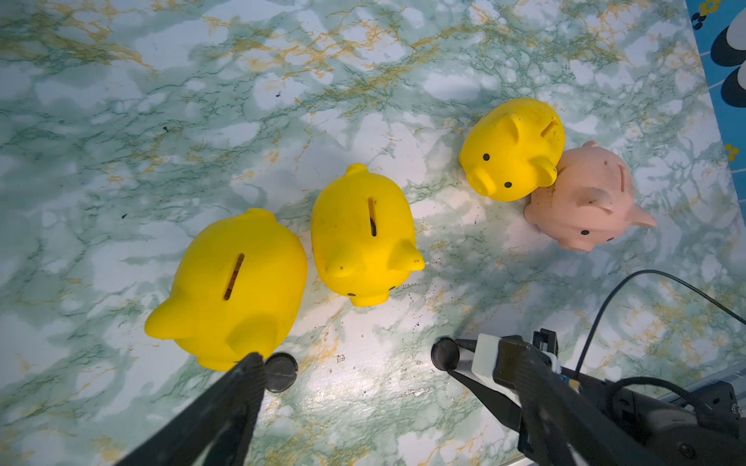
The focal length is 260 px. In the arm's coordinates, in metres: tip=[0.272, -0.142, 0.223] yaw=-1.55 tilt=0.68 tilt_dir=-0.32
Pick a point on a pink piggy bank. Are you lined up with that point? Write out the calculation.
Pink piggy bank: at (590, 197)
Spot straight below the gripper: (337, 298)
Error right in the picture ≈ 0.251 m
Error up in the picture ≈ 0.099 m
Picture right, in the arm's axes = (cos(yaw), sin(yaw)) = (cos(-1.55), sin(-1.55)) = (0.021, -1.000)
Picture up, in the arm's axes = (-sin(yaw), cos(yaw)) = (1.000, 0.021)
Move = error right * picture right + error up * picture up = 0.251 * (0.021, -1.000) + 0.099 * (1.000, 0.021) = (0.104, -0.249) m
New position = tip + move = (0.272, -0.142) + (0.104, -0.249) = (0.376, -0.391) m
Length of the move = sqrt(0.104^2 + (-0.249)^2) = 0.270 m
Lined up (within 0.02 m)? 0.270 >= 0.02, so no
